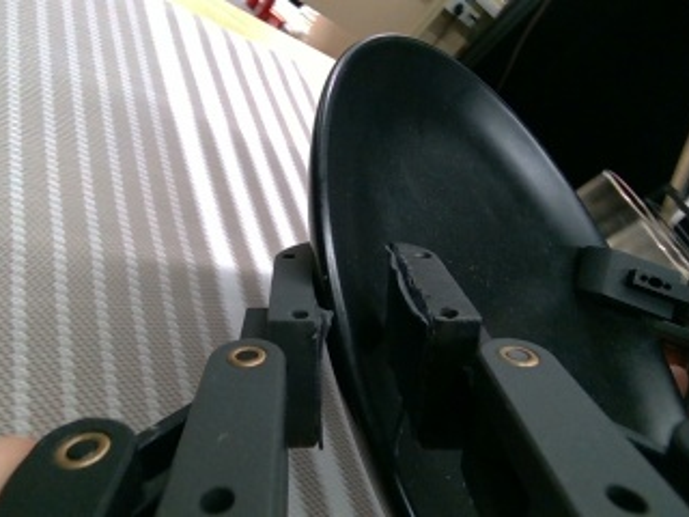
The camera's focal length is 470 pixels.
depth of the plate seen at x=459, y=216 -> Roughly 19.8 cm.
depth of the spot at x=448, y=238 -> Roughly 18.8 cm.
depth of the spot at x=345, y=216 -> Roughly 14.0 cm.
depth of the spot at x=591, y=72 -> Roughly 136.4 cm.
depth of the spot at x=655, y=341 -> Roughly 21.0 cm.
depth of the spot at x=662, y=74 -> Roughly 124.1 cm.
